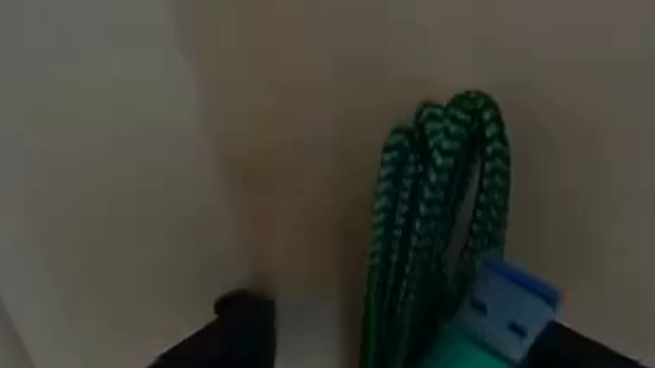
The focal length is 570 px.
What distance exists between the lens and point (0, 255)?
101 mm

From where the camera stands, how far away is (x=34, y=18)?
0.093 metres

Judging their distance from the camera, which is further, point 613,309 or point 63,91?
point 613,309

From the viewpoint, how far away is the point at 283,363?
112 millimetres

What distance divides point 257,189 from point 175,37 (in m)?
0.029

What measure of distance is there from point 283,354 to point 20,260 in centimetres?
5.2

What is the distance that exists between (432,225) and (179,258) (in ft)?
0.153

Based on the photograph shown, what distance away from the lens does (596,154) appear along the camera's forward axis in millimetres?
109

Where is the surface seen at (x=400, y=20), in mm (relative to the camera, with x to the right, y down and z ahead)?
(13, -28, 99)

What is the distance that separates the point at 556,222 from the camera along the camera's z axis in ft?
0.364

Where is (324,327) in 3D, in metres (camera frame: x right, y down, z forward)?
(-0.001, 0.029, 0.111)

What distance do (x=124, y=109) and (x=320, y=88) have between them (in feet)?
0.110

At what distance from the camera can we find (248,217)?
4.10 inches

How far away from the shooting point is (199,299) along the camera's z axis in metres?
0.107

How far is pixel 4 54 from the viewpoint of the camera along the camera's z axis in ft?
0.308

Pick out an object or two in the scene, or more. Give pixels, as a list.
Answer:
- green cable (428, 286)
